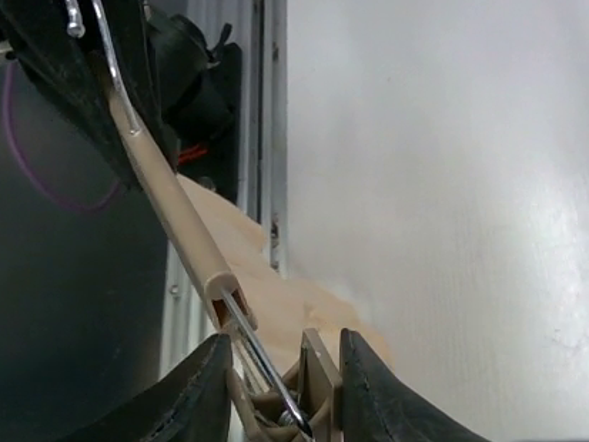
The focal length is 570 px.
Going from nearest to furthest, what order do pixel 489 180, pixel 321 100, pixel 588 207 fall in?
pixel 588 207 → pixel 489 180 → pixel 321 100

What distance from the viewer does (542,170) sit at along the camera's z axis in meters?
0.447

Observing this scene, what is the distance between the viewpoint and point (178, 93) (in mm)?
521

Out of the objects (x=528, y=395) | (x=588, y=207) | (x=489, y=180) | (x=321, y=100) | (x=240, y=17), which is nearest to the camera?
(x=528, y=395)

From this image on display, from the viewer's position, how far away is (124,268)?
1.937 ft

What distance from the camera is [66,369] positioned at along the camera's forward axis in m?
0.568

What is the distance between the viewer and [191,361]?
118 mm

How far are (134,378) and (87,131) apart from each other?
0.333 meters

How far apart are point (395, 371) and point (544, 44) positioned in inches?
12.11

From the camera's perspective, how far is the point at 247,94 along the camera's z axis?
0.614 metres

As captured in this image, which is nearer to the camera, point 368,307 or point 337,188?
point 368,307

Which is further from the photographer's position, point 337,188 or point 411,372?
point 337,188

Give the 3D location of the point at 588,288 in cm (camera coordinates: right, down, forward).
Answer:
(21.2, 4.9, 39.7)

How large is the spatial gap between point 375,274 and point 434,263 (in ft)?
0.162

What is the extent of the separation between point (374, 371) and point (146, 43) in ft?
0.636

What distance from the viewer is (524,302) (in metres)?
0.412

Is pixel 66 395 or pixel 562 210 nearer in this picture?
pixel 562 210

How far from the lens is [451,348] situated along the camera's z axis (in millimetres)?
420

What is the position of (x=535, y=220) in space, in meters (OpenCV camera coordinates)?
(0.187, 0.000, 0.434)

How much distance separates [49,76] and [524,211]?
34.9 centimetres

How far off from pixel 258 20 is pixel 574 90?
36.1 cm

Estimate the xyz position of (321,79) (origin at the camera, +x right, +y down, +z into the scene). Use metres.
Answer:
(0.028, -0.142, 0.585)

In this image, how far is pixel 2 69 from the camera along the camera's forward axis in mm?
847
